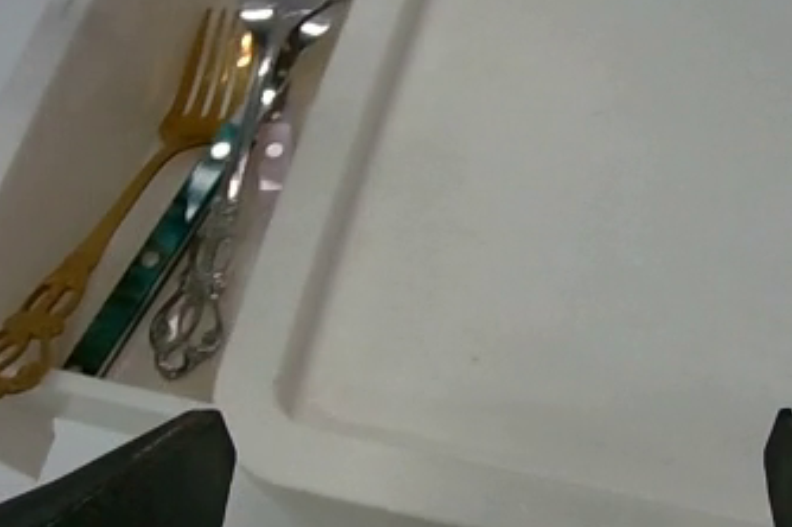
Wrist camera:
**Passing an item from the spot of the gold fork at 39,319 to the spot of the ornate silver handle at 200,305, which image direction does it move: left or right?**
right

**Which way, left or right, should the view swing so the shot moves off the gold fork at 39,319 and onto the ornate silver handle at 200,305?**
right

